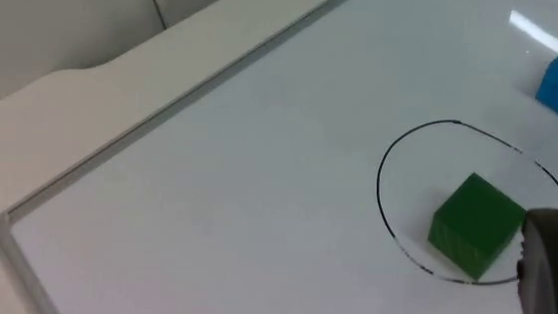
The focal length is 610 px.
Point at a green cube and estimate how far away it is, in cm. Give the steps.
Pixel: (474, 224)
Edges: (447, 257), (501, 193)
Size in pixels = √((501 - 447)² + (257 - 193)²) = 84 px
Actual size ≈ 6.6 cm
Depth = focal length × actual size / size in pixels = 610 × 6.6 / 84 = 47.9 cm
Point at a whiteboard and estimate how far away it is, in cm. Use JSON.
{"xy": [233, 204], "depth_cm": 52.2}
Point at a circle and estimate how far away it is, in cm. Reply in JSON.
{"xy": [428, 161], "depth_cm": 53.7}
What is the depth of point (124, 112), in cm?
60.0
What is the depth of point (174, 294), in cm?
47.8
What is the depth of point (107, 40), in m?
0.672
